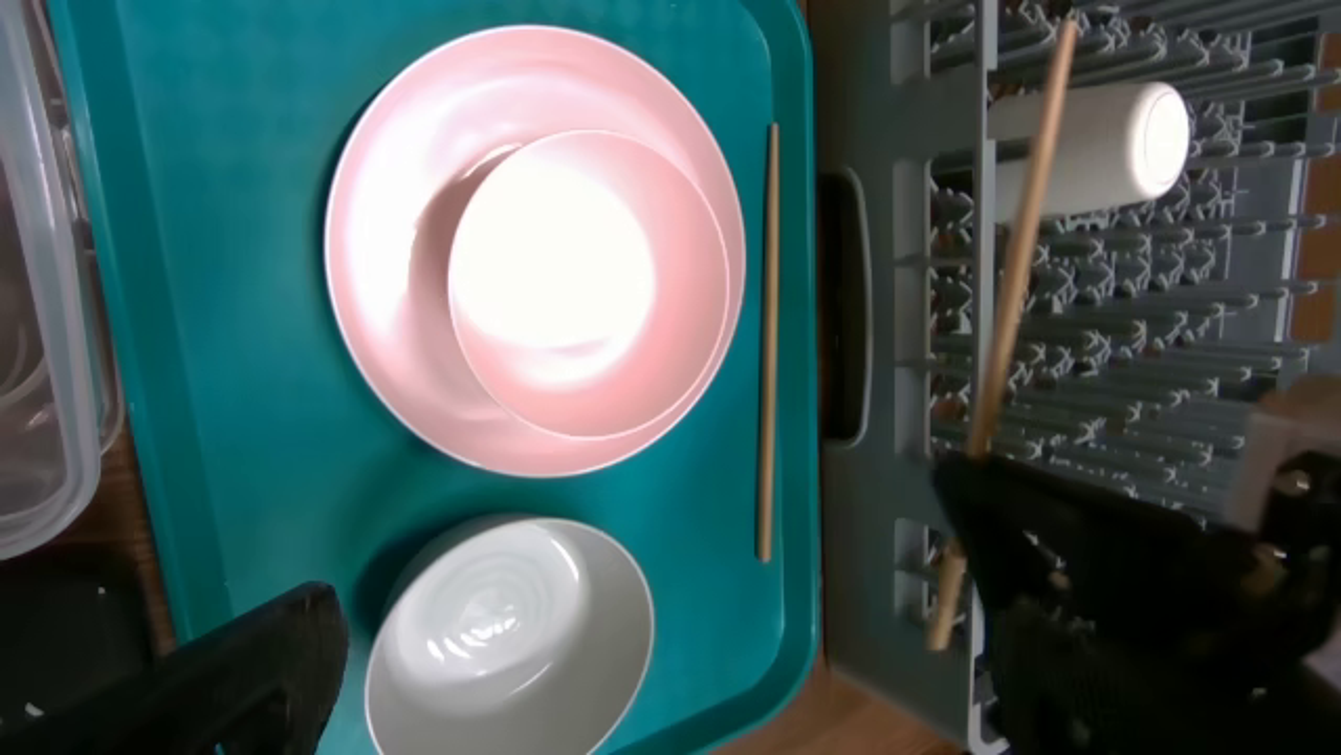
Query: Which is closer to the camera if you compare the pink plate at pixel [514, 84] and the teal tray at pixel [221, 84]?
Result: The teal tray, I think.
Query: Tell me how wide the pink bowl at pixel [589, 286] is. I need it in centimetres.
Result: 11.6 centimetres or so.
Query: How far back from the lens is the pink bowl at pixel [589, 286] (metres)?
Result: 0.311 metres.
